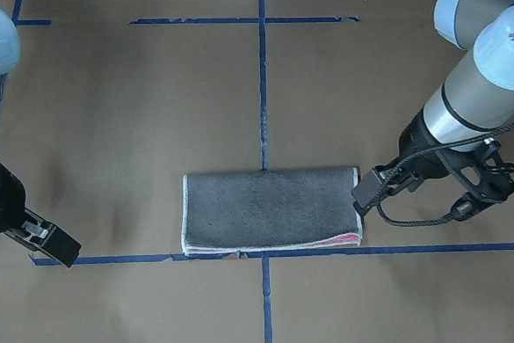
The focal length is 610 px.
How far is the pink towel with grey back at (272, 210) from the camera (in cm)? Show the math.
Endpoints: (270, 171), (273, 250)
Actual span ≈ 11.4 cm
Apparent span = √((273 - 270)² + (250 - 171)²) = 79 px
Depth = focal length · actual span / apparent span = 610 · 11.4 / 79 = 88.0 cm
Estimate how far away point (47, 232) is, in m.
0.63
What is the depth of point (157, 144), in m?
0.89
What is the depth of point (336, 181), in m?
0.87
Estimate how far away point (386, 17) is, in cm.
101.1
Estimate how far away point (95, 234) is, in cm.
83.9
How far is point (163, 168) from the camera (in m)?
0.88
